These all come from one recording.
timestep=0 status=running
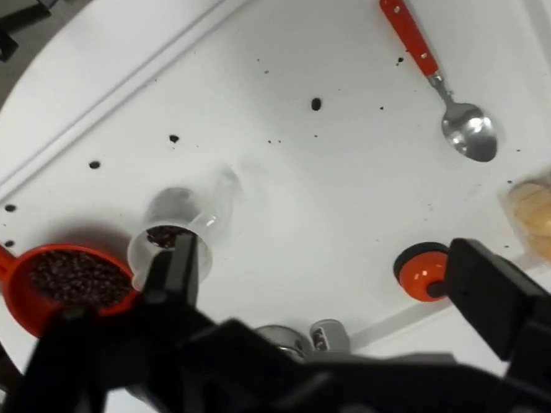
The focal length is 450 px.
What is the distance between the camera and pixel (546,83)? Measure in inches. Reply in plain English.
The camera is 18.5 inches from pixel (546,83).

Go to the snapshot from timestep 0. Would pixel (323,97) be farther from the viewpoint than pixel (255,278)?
No

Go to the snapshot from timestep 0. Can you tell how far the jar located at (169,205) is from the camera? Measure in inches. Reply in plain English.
18.3 inches or so.

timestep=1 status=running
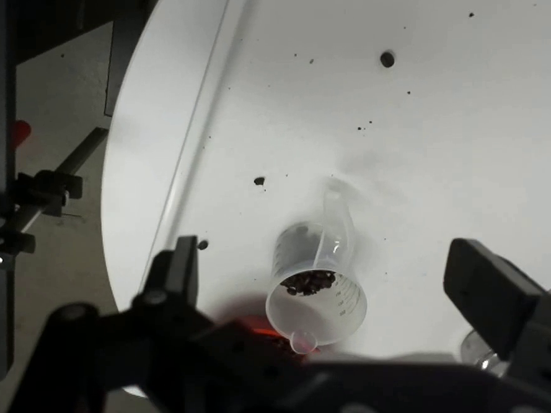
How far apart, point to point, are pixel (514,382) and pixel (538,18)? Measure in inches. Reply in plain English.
14.5 inches

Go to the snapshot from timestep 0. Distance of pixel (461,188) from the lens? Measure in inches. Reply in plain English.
Close to 20.8 inches.

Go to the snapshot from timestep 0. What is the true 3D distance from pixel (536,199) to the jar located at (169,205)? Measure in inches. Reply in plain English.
Looks like 14.7 inches.

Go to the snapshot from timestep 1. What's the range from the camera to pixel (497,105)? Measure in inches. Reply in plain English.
Looks like 15.8 inches.

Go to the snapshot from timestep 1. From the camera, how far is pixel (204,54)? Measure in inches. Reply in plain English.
Its depth is about 14.5 inches.

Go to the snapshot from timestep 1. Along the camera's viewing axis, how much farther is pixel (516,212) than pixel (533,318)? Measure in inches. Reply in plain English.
By about 13.3 inches.

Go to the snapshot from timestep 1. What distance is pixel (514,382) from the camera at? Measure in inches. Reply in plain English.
It's 3.3 inches away.

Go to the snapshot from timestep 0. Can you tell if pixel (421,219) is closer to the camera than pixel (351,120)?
No

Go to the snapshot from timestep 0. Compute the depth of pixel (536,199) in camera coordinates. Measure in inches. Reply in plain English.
The depth is 19.2 inches.

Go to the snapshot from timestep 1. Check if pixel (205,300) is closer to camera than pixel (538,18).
No

